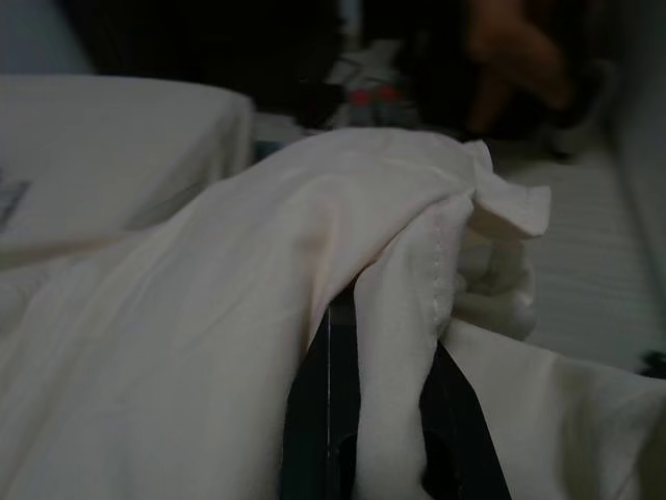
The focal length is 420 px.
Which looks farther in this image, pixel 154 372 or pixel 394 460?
pixel 154 372

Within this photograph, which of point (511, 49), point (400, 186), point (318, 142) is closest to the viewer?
point (400, 186)

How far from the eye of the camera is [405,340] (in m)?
0.071

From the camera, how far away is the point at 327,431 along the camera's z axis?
0.062m

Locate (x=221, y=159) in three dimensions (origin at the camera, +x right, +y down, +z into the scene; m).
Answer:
(-0.215, -0.164, 0.807)

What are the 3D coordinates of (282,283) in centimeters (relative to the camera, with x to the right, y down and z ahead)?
(-1.2, 0.9, 9.6)

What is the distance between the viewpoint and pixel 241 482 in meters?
0.068

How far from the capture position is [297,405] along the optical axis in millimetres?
66

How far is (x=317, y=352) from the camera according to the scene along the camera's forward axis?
0.073 meters

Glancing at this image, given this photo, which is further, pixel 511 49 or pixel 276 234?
pixel 511 49

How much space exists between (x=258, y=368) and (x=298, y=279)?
0.079ft

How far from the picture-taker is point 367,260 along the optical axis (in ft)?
0.307

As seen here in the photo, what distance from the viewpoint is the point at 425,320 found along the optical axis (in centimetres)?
7.4

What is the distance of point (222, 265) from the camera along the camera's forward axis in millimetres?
112

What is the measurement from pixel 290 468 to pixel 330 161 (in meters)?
0.105

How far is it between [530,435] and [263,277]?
0.221 feet

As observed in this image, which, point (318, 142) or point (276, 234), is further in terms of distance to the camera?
point (318, 142)

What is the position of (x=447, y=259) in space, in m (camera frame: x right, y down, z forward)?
(0.024, 0.003, 0.090)

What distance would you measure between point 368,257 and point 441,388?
0.115 ft

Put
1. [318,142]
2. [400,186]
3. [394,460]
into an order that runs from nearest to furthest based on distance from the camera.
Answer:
[394,460] → [400,186] → [318,142]

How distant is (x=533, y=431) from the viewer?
0.297 ft

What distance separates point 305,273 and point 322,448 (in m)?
0.046

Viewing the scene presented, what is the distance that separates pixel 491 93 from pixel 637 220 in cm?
43.4
